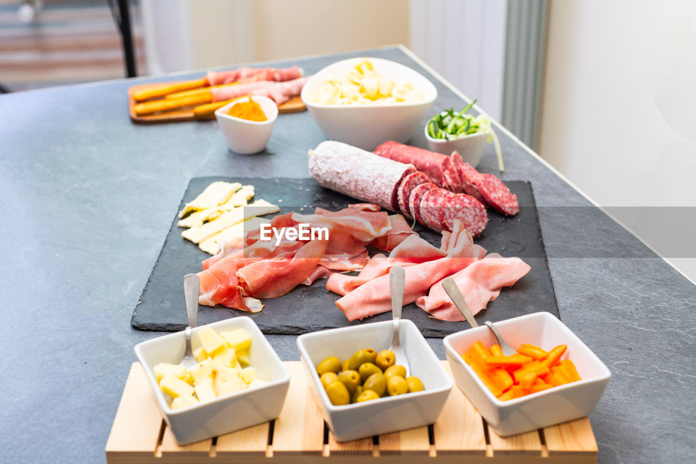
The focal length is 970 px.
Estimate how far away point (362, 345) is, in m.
0.753
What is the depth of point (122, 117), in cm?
134.4
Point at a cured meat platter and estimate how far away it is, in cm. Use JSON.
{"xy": [316, 295], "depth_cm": 89.8}
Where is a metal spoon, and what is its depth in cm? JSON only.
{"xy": [396, 313], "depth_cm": 76.8}
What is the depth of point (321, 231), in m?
0.946
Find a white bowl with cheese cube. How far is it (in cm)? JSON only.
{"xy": [216, 379], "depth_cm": 71.7}
